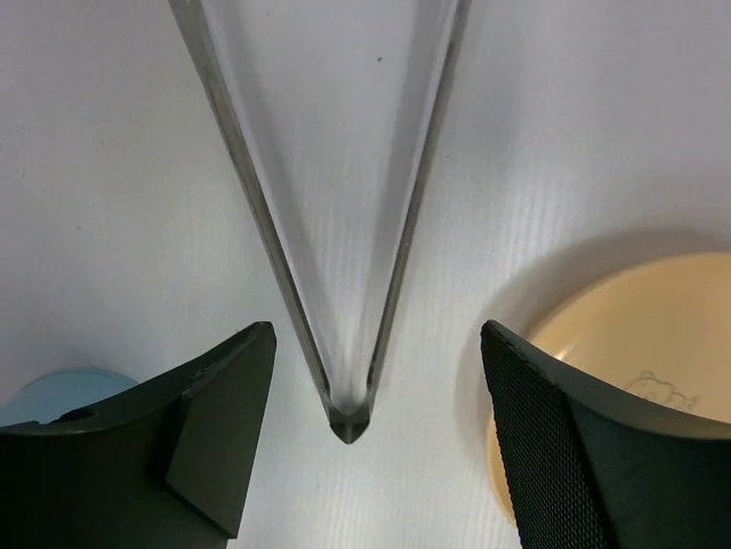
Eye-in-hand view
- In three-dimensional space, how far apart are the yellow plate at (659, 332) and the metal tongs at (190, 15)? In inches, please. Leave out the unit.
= 10.9
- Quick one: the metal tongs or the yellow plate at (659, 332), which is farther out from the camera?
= yellow plate
